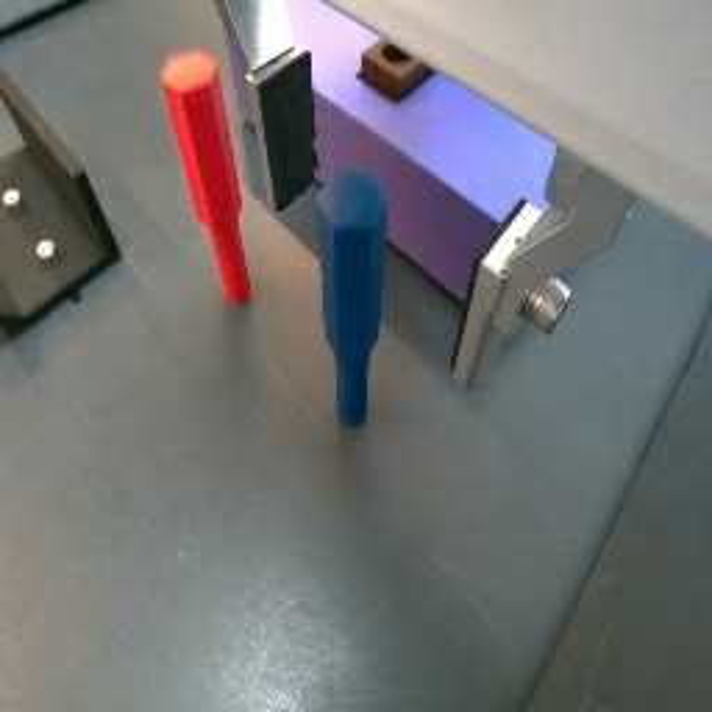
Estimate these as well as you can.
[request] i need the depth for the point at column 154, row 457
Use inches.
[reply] 8.2in
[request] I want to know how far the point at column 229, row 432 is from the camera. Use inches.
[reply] 8.4in
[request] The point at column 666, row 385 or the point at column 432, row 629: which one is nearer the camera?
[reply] the point at column 432, row 629
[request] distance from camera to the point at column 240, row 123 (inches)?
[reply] 12.9in
